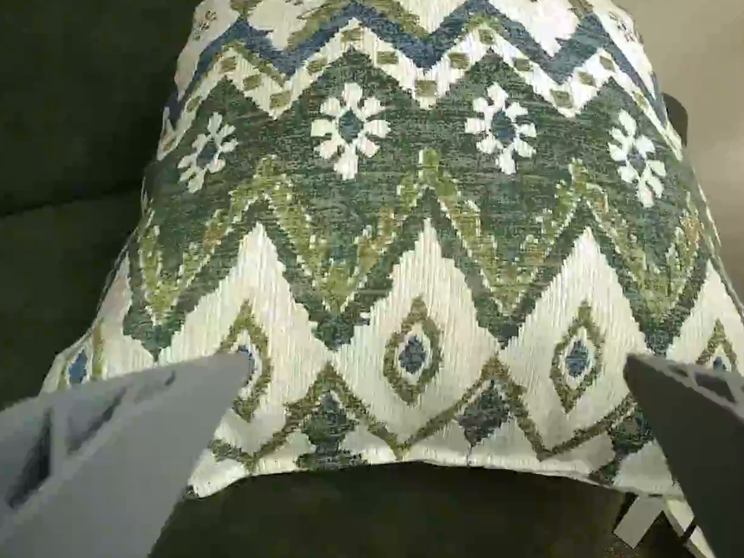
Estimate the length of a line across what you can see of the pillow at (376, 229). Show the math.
Actual span ≈ 33.3 cm
Endpoints: (134, 230), (714, 229)
Apparent span = √((714 − 134)² + (230 − 229)²) = 580 px
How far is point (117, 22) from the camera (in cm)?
56.5
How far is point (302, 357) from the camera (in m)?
0.279
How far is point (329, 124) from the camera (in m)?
0.317
